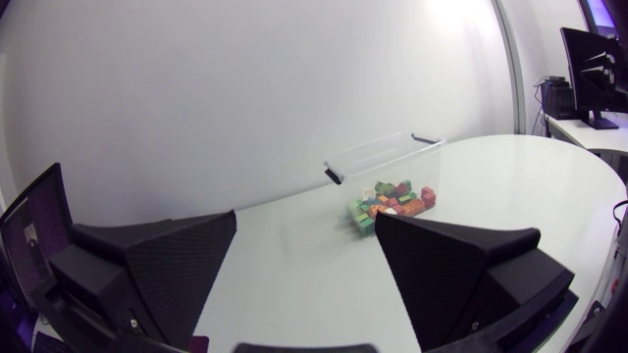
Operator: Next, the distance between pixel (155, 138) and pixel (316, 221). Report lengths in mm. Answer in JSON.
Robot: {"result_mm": 682}
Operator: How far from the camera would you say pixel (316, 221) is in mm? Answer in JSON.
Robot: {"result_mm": 631}
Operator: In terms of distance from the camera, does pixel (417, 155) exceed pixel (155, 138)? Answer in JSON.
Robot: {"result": false}
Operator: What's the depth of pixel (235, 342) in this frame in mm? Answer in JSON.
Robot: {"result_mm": 281}
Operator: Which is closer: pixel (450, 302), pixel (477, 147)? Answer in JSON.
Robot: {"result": "pixel (450, 302)"}
